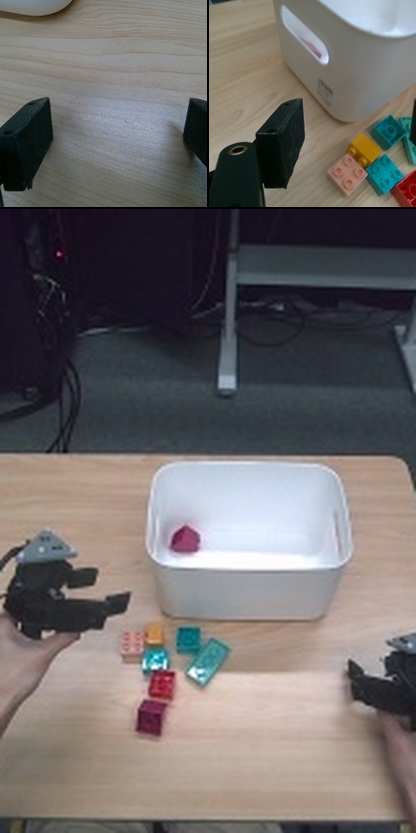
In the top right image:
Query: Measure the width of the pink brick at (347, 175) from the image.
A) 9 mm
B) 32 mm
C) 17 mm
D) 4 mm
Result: B
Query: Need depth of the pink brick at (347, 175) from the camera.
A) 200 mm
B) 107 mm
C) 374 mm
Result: A
